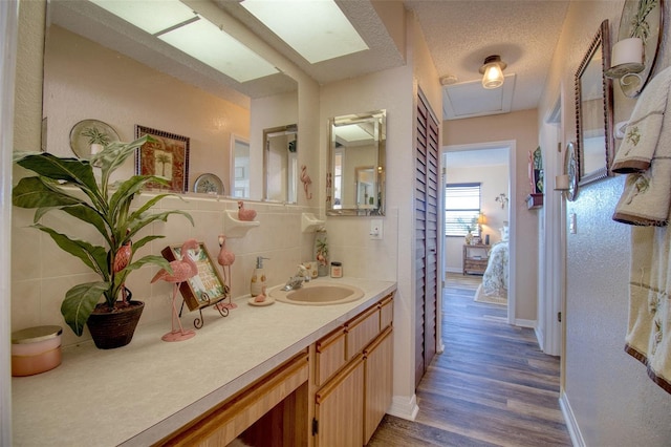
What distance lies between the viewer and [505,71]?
2637mm

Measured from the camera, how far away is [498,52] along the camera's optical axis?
2311 millimetres

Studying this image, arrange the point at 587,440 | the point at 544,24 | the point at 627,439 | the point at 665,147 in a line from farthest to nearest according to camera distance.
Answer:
the point at 544,24
the point at 587,440
the point at 627,439
the point at 665,147

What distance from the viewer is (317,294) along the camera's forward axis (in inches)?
69.2

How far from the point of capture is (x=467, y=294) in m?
4.97

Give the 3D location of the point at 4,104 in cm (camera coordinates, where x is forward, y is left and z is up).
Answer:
(40, 43, 16)

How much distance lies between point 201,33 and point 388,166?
1182mm

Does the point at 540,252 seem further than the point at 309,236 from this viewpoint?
Yes

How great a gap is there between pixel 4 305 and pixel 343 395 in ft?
3.78

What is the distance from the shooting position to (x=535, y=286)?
3.41 meters

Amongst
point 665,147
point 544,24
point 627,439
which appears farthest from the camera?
point 544,24

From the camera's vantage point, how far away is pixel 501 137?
3596 mm

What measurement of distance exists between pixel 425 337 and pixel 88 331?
2.09 m

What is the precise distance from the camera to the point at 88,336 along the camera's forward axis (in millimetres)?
912

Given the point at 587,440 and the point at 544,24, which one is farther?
the point at 544,24

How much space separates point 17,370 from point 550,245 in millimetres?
3450

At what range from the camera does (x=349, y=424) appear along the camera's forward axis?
4.38ft

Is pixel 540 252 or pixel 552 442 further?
pixel 540 252

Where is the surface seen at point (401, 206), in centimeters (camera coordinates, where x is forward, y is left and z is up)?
(189, -40, 11)

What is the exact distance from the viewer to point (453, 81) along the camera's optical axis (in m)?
2.73

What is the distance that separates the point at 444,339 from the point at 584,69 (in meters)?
2.51

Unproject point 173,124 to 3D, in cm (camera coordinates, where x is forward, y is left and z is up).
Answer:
(118, 62, 38)

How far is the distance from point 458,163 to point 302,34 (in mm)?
5928
